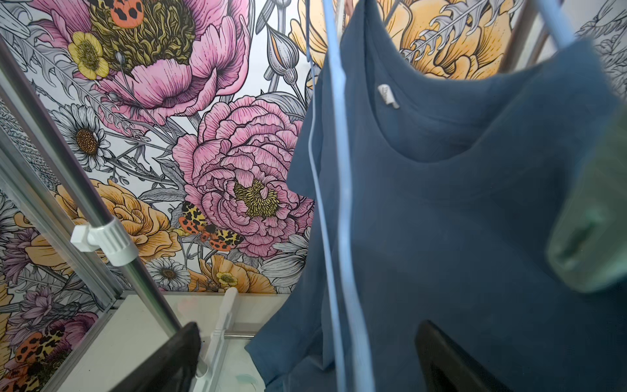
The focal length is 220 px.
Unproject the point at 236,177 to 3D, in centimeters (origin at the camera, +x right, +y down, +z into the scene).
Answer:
(-14.6, -5.2, 44.9)

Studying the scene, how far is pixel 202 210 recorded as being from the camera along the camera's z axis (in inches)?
19.65

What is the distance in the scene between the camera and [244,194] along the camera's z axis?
1.542 feet

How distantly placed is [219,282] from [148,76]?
49.2 centimetres

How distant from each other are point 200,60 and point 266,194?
24.2cm

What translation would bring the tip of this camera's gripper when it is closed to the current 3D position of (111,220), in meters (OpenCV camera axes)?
(-0.212, -0.035, 0.140)

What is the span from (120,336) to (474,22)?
0.927 meters

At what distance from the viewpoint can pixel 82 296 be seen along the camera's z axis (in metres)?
0.588

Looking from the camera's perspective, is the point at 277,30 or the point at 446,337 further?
the point at 277,30

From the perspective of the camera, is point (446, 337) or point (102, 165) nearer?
point (446, 337)

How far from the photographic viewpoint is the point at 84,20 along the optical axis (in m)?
0.322

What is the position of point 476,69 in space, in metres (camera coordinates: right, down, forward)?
(0.258, -0.193, 0.334)

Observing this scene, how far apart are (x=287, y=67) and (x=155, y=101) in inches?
9.29

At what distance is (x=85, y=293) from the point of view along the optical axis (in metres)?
0.597

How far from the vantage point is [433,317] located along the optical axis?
0.471 feet

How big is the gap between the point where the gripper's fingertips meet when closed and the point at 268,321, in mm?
483

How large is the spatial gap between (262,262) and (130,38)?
47.6 cm

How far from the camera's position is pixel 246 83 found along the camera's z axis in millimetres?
358

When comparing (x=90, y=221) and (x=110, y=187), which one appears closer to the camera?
(x=90, y=221)

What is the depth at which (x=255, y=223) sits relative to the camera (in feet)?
1.680

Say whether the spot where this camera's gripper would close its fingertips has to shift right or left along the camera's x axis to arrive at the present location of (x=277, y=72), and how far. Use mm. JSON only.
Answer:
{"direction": "left", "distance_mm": 49}

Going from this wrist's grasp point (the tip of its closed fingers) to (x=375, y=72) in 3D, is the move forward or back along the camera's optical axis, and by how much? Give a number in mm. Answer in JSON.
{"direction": "forward", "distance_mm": 79}

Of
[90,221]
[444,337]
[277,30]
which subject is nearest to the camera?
[444,337]

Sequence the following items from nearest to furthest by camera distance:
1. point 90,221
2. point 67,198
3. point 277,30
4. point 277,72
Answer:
point 90,221 → point 277,30 → point 277,72 → point 67,198

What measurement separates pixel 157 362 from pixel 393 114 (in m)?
0.179

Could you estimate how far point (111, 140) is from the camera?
1.371ft

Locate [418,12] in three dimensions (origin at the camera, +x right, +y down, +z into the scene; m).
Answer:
(0.154, -0.248, 0.304)
